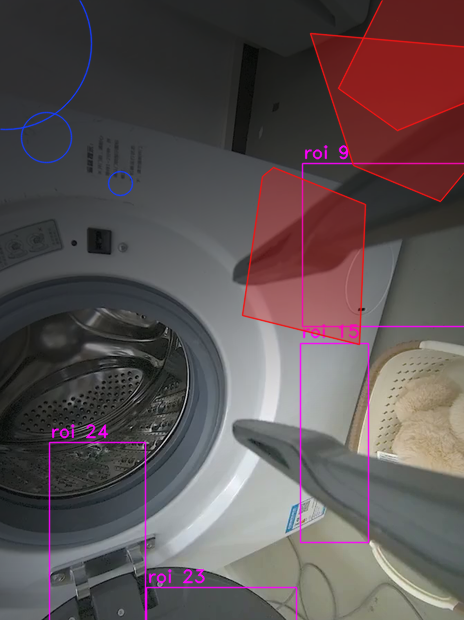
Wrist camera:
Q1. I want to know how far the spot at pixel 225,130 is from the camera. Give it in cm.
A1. 88.3 cm.

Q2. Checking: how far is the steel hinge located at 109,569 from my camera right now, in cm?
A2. 40.1 cm.

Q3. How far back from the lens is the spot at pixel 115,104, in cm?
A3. 74.3 cm.

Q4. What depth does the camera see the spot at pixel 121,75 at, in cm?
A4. 73.6 cm.

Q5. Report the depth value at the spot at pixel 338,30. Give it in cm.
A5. 65.4 cm.

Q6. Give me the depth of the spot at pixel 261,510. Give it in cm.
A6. 53.5 cm.

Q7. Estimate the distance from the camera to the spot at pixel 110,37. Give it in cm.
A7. 71.2 cm.

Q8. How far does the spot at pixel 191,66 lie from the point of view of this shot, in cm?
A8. 80.7 cm.

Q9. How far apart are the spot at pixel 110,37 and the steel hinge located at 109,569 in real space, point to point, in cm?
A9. 92.4 cm.

